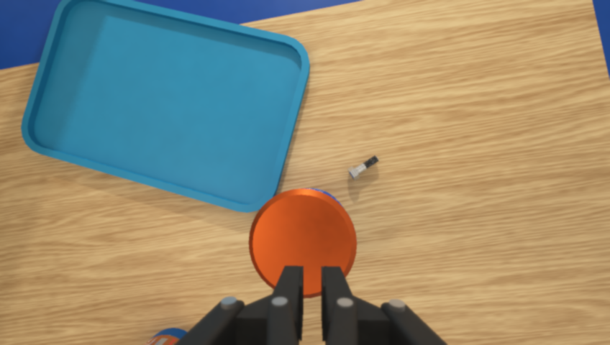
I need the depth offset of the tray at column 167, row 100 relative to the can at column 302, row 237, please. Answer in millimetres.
127 mm
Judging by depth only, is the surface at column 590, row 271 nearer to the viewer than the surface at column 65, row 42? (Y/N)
Y
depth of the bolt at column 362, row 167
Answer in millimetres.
289 mm
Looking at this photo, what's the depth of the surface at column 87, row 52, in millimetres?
329 mm
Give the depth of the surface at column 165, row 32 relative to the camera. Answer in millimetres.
322 mm
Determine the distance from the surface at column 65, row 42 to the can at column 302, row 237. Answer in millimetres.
366 mm
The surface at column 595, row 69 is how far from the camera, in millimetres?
286 mm
